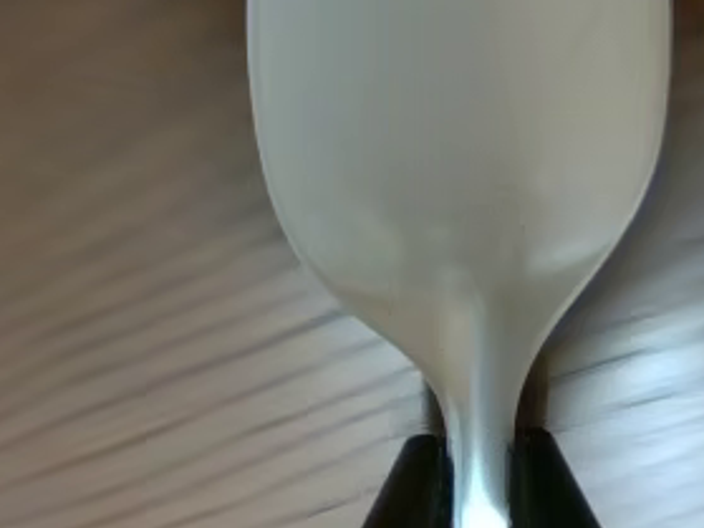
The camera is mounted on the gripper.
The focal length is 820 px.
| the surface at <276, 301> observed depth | 100mm |
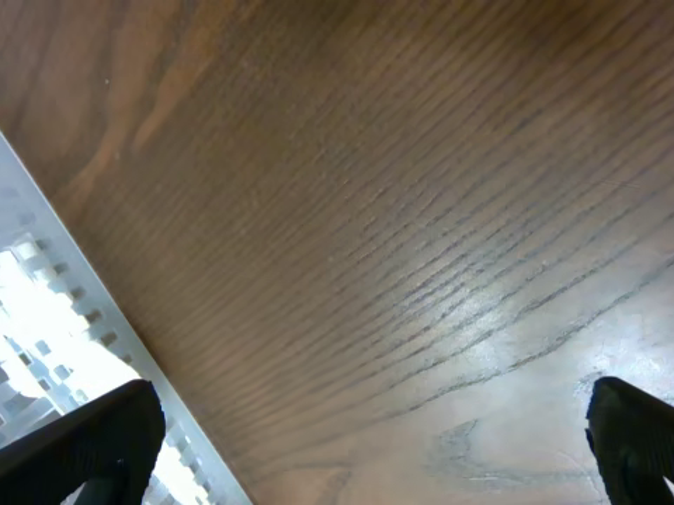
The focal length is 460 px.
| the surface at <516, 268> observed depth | 160mm |
